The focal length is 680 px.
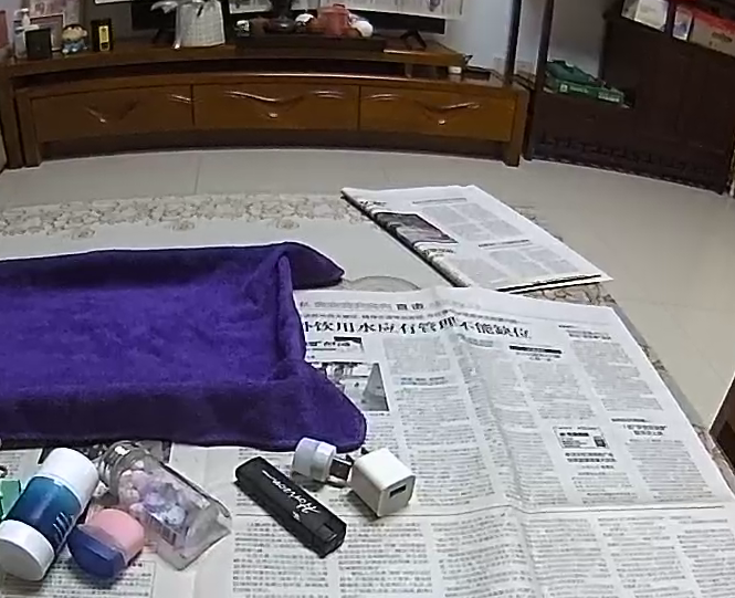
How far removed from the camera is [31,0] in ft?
7.434

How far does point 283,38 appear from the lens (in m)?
2.168

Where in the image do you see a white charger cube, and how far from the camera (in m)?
[385,483], 0.378 m

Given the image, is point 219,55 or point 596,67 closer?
point 219,55

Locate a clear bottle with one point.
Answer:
(167, 502)

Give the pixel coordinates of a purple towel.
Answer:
[93, 358]

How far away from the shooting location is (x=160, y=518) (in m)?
0.340

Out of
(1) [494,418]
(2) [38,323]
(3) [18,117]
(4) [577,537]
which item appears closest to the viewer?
(4) [577,537]

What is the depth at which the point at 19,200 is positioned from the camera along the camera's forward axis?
75.22 inches

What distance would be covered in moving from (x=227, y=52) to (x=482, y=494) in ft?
6.774

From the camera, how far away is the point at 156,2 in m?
2.093

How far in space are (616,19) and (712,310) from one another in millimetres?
1451

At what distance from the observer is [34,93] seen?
2084 mm

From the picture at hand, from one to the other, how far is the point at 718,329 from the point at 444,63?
1280mm

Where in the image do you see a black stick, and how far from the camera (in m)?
[292,505], 0.373 m

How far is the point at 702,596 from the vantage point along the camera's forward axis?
0.355 meters

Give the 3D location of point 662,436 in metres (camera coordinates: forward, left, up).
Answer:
(0.489, -0.232, -0.092)

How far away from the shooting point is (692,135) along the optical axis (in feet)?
8.569

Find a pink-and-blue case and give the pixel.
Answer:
(106, 544)

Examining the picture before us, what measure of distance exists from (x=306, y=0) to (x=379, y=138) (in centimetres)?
56.1

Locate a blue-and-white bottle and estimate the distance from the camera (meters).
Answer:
[42,515], 0.317 meters

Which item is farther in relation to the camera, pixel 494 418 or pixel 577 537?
pixel 494 418

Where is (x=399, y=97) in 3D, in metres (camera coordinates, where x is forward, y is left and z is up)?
(2.327, -0.129, 0.711)
